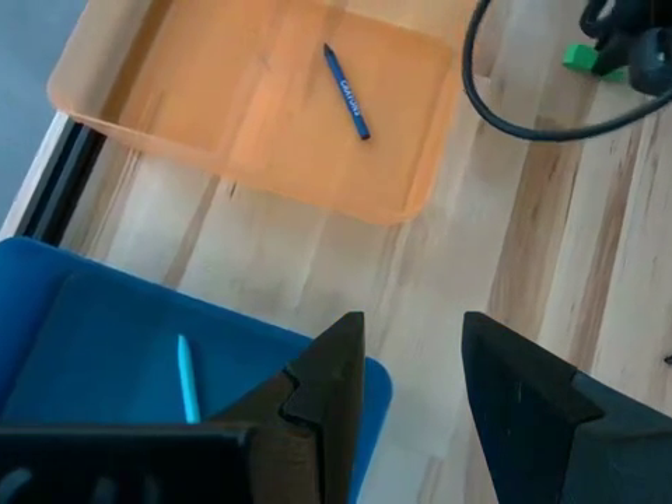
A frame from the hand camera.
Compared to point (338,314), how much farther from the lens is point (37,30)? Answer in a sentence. I'd say 1.087 m.
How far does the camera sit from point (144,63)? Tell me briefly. Depth: 0.380 m.
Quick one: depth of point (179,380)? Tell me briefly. 0.332 m.
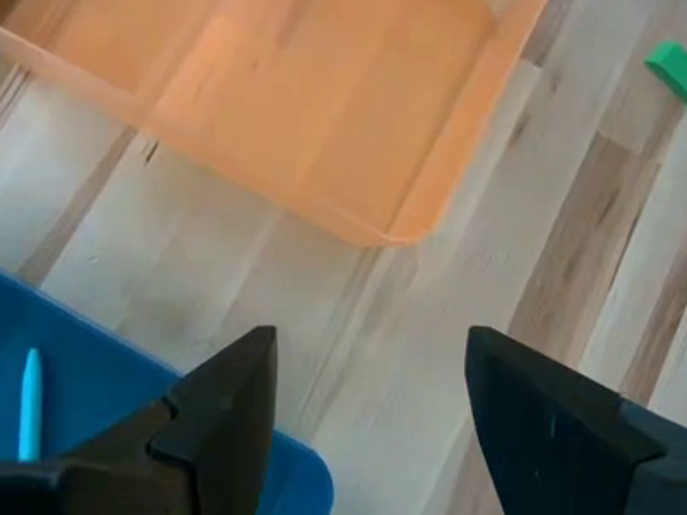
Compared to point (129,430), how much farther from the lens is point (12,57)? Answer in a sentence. I'd say 0.215 m.
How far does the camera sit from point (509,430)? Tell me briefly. Depth: 0.087 m.
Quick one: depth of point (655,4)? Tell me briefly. 0.347 m.
